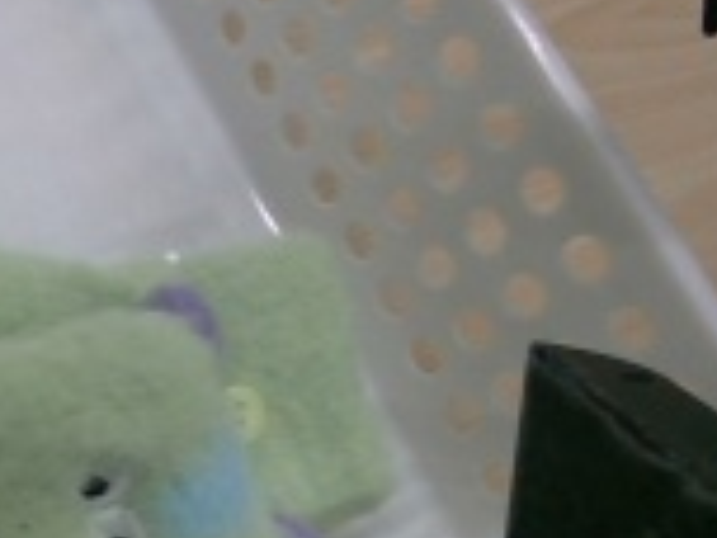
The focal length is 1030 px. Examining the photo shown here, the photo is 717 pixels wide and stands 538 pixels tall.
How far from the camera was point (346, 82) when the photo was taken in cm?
23.5

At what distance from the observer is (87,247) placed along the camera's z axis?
8.86 inches

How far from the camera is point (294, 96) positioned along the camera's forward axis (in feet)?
0.807

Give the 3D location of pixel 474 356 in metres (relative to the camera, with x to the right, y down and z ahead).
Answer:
(0.023, 0.019, 0.230)

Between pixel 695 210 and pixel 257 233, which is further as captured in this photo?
pixel 695 210

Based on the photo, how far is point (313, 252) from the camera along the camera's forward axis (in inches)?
7.92

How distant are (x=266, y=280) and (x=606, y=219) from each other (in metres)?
0.062

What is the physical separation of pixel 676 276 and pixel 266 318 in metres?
0.072

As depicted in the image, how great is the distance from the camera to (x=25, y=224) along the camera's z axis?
21.9 centimetres

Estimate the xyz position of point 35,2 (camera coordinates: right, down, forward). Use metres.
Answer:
(-0.079, -0.066, 0.247)

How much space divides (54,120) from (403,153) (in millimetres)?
80

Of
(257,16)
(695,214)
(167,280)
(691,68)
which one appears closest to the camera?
(167,280)

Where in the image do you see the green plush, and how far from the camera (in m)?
(96, 483), 0.147 m

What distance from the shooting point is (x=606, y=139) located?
0.200 meters

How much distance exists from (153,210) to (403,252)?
5.8 centimetres

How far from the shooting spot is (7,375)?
0.139 metres

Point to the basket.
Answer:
(445, 129)

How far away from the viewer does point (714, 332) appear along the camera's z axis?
19.3cm

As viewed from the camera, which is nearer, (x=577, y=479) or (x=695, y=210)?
(x=577, y=479)
